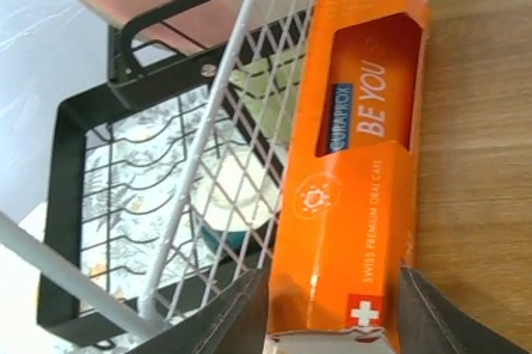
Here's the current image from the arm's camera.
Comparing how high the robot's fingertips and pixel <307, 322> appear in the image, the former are higher.
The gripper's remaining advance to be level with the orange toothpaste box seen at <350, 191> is 1 in.
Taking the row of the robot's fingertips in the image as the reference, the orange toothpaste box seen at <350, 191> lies above it.
